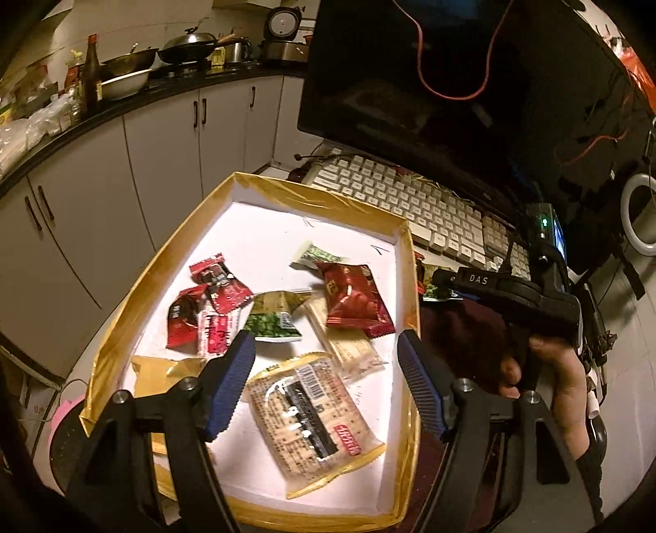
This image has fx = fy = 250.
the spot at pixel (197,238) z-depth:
24.7 cm
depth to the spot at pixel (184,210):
107.8 cm
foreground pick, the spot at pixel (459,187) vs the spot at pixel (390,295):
The spot at pixel (390,295)
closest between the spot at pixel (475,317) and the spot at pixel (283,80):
The spot at pixel (475,317)
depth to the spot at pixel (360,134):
37.5 cm
